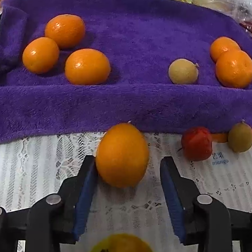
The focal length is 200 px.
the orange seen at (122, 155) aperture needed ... 30 millimetres
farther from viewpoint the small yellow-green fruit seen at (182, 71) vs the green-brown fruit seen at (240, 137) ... the small yellow-green fruit
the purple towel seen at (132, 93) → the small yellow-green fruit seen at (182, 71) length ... 68 millimetres
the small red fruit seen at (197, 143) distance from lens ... 129 millimetres
